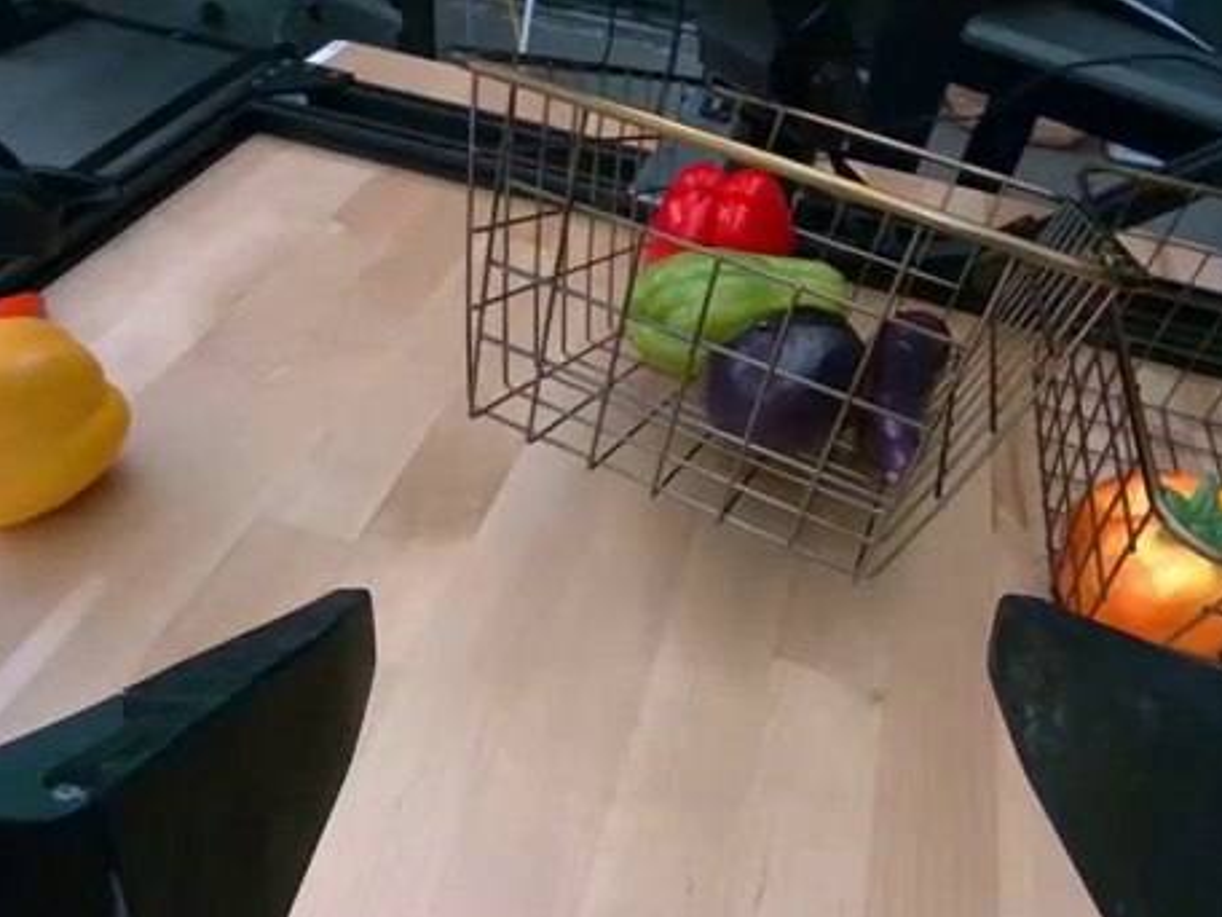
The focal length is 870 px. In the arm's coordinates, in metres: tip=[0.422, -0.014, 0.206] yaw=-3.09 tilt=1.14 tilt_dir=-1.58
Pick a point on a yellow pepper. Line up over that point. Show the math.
Yellow pepper: pixel (14, 416)
Where the gripper would land: below the picture
Error right in the picture ≈ -0.225 m
Error up in the picture ≈ 0.196 m
Picture right, in the arm's axes = (cos(yaw), sin(yaw)) = (cos(-3.09), sin(-3.09)) = (-0.999, -0.052)
Picture up, in the arm's axes = (-sin(yaw), cos(yaw)) = (0.052, -0.999)
Move = error right · picture right + error up · picture up = -0.225 · (-0.999, -0.052) + 0.196 · (0.052, -0.999) = (0.235, -0.184) m
Goal = tip + move = (0.422, -0.014) + (0.235, -0.184) = (0.657, -0.198) m
Length of the move = √(0.235² + (-0.184)²) = 0.298 m
Lined up before the move (within 0.02 m)? 0.298 ≥ 0.02, so no
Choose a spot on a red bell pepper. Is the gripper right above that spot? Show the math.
Red bell pepper: pixel (722, 210)
Where the gripper would land: below the picture
Error right in the picture ≈ 0.055 m
Error up in the picture ≈ 0.300 m
Picture right, in the arm's axes = (cos(yaw), sin(yaw)) = (cos(-3.09), sin(-3.09)) = (-0.999, -0.052)
Picture up, in the arm's axes = (-sin(yaw), cos(yaw)) = (0.052, -0.999)
Move = error right · picture right + error up · picture up = 0.055 · (-0.999, -0.052) + 0.300 · (0.052, -0.999) = (-0.039, -0.303) m
Goal = tip + move = (0.422, -0.014) + (-0.039, -0.303) = (0.383, -0.317) m
Length of the move = √((-0.039)² + (-0.303)²) = 0.305 m
Lined up (within 0.02 m)? 0.305 ≥ 0.02, so no
